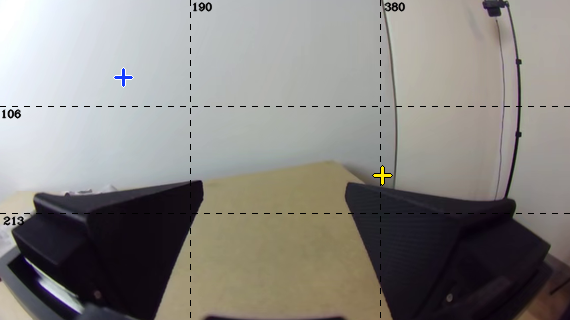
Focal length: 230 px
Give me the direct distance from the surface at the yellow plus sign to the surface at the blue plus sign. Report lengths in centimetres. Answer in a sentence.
Measured point to point, the surface at the yellow plus sign and the surface at the blue plus sign are 85 cm apart.
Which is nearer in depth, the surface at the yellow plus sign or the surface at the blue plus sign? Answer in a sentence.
Of the surface at the yellow plus sign and the surface at the blue plus sign, nearest the camera position is the surface at the blue plus sign.
